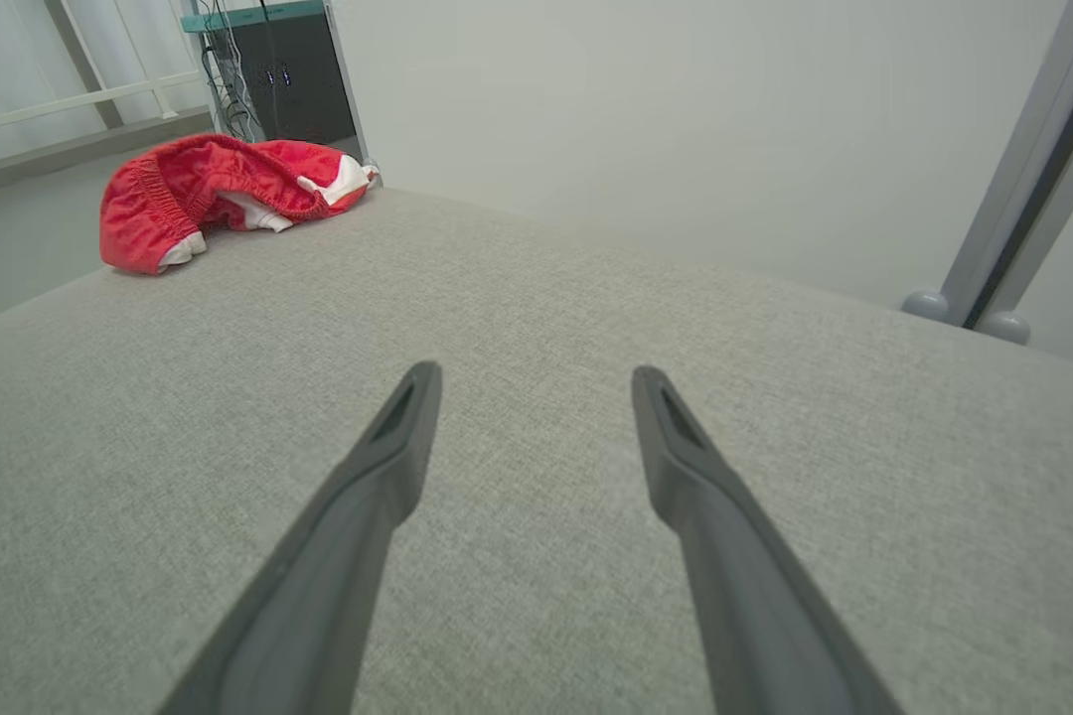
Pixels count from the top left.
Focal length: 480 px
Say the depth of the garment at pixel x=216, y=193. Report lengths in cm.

38.2

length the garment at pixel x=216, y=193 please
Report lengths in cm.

21.1

